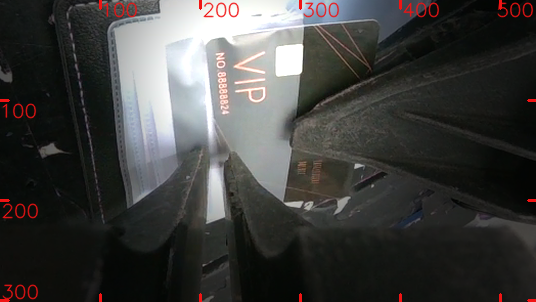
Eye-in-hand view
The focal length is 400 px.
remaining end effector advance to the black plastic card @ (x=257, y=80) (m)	0.010
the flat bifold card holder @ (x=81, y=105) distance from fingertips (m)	0.052
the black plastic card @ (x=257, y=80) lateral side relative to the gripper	right
